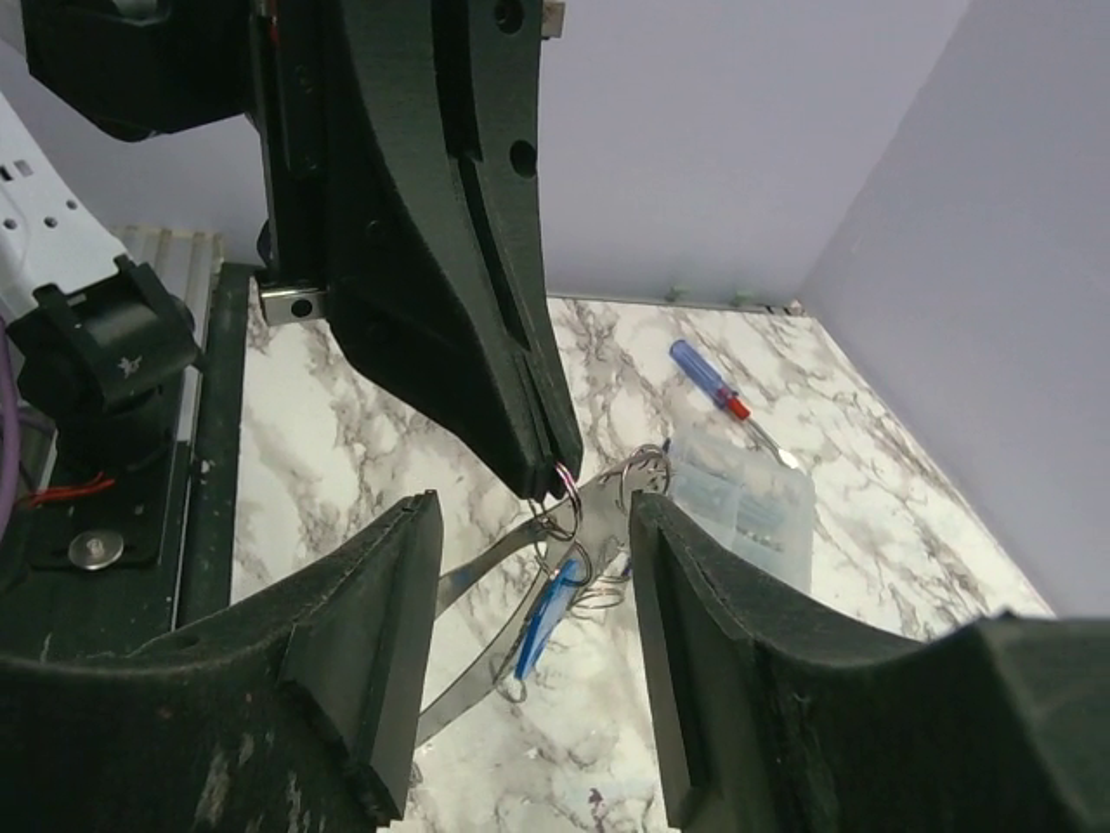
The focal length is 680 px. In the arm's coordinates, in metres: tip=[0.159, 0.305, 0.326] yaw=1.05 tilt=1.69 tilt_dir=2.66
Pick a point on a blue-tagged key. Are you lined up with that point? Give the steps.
Blue-tagged key: at (552, 611)
Where the gripper would land if lowered vertically: below the picture
Gap right in the picture ~ 0.017 m
Gap up in the picture ~ 0.003 m
Picture right, in the arm's axes = (cos(yaw), sin(yaw)) = (cos(1.05), sin(1.05)) = (0.498, 0.867)
Picture up, in the arm's axes = (-sin(yaw), cos(yaw)) = (-0.867, 0.498)
Move = gap right * picture right + gap up * picture up = 0.017 * (0.498, 0.867) + 0.003 * (-0.867, 0.498) = (0.006, 0.016) m
New position = tip + move = (0.159, 0.305) + (0.006, 0.016) = (0.165, 0.321) m
Distance to move = sqrt(0.006**2 + 0.016**2) = 0.017 m
Lined up (within 0.02 m)? 0.017 < 0.02, so yes
